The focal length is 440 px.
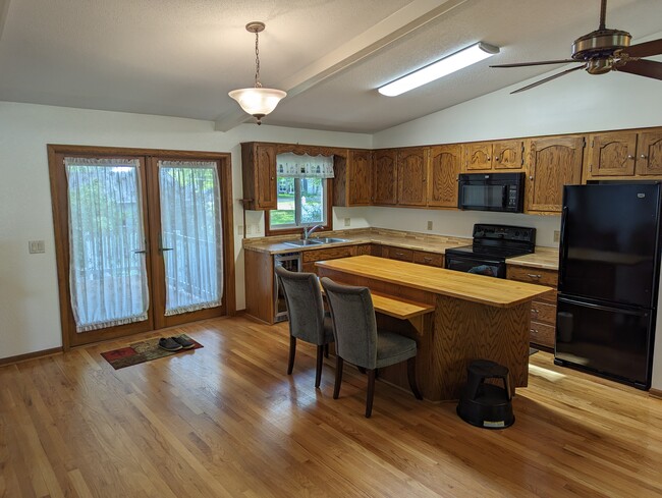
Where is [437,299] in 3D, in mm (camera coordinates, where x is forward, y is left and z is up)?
(3193, -771, -369)

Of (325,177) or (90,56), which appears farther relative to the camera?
(325,177)

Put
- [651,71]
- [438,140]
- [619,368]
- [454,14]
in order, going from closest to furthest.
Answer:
1. [651,71]
2. [454,14]
3. [619,368]
4. [438,140]

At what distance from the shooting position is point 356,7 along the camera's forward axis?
284 centimetres

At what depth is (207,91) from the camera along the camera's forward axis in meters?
4.10

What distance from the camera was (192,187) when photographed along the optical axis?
5.05 meters

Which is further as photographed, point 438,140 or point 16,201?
point 438,140

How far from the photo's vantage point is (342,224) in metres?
6.61

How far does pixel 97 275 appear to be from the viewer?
4.48 m

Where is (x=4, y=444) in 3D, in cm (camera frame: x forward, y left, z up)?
(282, 209, -125)

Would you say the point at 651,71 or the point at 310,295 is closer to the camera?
the point at 651,71

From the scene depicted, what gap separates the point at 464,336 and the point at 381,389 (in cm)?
81

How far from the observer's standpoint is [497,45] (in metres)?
3.69

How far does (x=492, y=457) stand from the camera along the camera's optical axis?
2.65 m

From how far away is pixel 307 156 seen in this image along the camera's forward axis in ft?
19.3

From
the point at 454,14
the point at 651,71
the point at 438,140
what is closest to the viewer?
the point at 651,71

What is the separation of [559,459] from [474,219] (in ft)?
10.9

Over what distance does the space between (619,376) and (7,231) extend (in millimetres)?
5411

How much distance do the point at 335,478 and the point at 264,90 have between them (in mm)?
2304

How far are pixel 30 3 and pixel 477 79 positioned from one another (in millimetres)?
3799

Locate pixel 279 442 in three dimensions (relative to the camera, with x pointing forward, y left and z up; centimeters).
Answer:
(282, 33, -124)

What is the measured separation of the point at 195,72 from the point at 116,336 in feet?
9.46

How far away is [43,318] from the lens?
420 cm
